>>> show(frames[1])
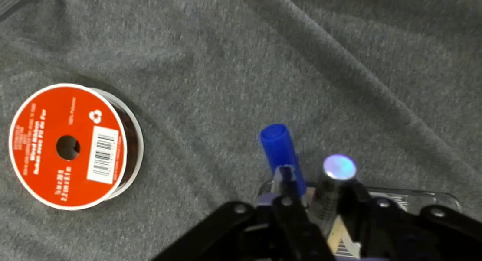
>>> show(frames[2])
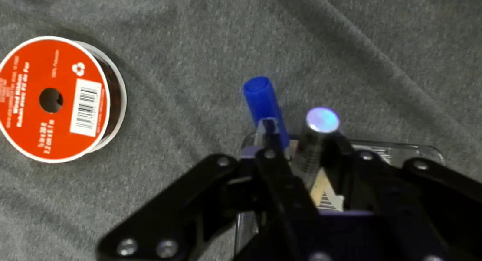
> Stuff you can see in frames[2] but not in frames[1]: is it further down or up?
Down.
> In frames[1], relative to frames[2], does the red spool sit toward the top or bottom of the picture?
Bottom.
